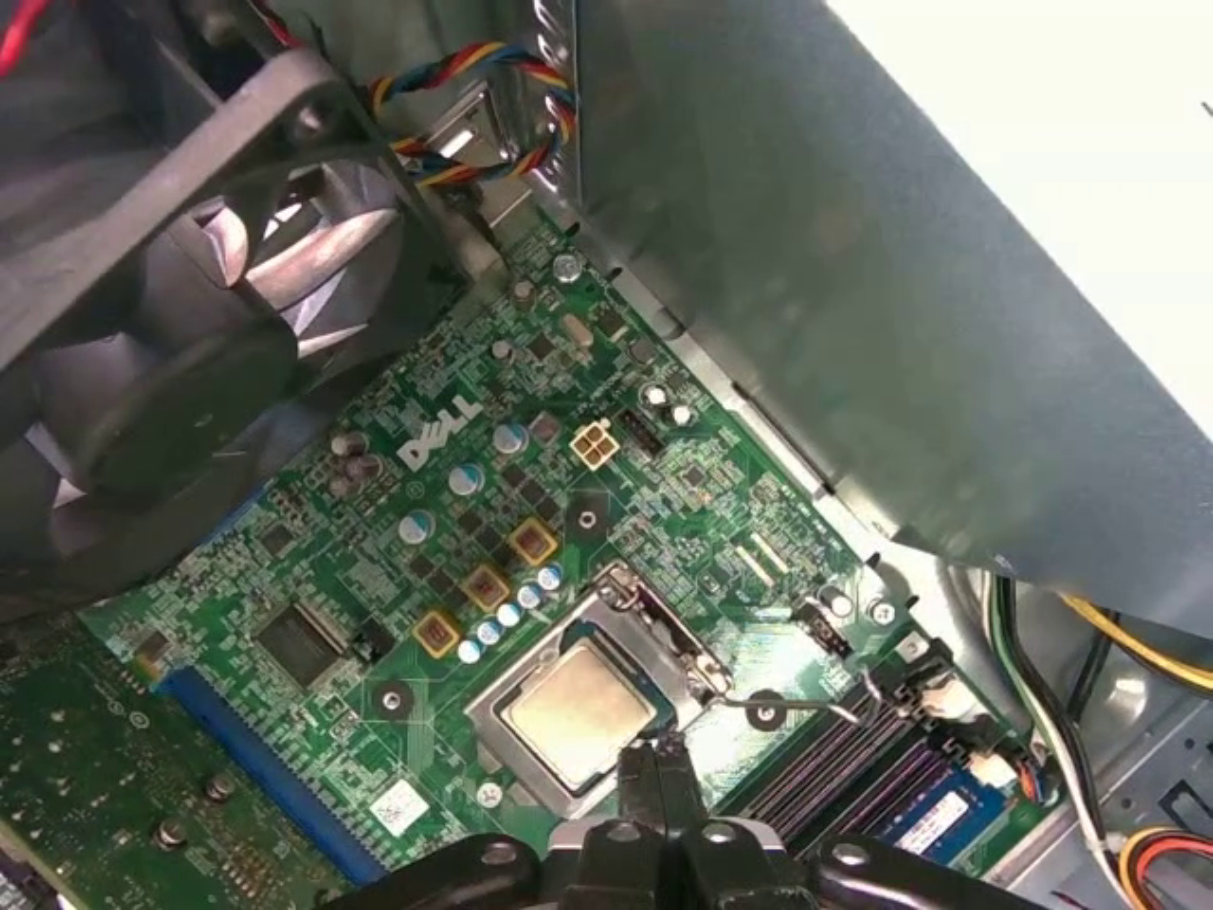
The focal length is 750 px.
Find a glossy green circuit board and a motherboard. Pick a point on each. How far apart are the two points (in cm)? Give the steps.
Glossy green circuit board: pixel (702, 512), depth: about 21.4 cm
Motherboard: pixel (537, 558), depth: about 20.5 cm
Difference across the image: about 4.8 cm
Depth difference = 21.4 - 20.5 = 0.9 cm
Total distance = sqrt(difference across the image^2 + depth difference^2) = sqrt(4.8^2 + 0.9^2) = 4.9 cm
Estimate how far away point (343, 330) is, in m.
0.149
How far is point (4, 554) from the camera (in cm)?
11.5
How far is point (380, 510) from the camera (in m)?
0.210
